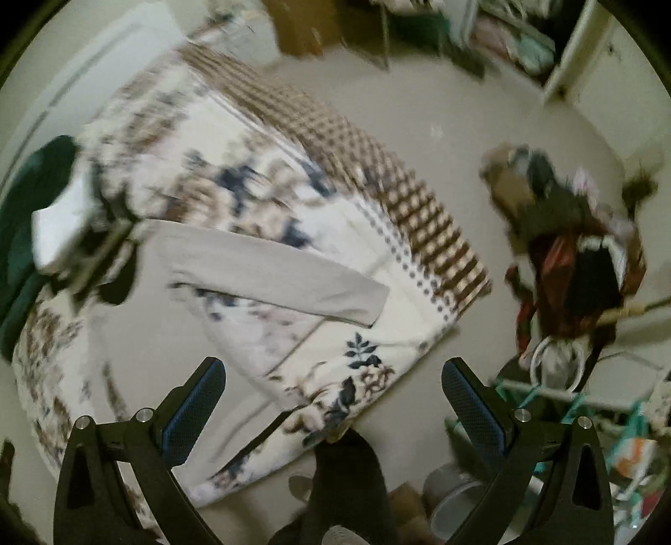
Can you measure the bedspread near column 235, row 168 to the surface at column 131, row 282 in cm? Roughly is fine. ~29 centimetres
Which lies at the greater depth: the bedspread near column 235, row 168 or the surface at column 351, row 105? The surface at column 351, row 105 is the more distant one.
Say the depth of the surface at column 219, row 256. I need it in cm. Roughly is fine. Roughly 36 centimetres from the viewpoint.
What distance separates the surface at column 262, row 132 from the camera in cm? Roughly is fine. Around 42 centimetres.
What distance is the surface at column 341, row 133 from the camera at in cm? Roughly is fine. Approximately 41 centimetres.
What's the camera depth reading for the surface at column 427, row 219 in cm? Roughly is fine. About 37 centimetres.
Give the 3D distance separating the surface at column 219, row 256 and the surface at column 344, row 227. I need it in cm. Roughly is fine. Somewhere around 19 centimetres.
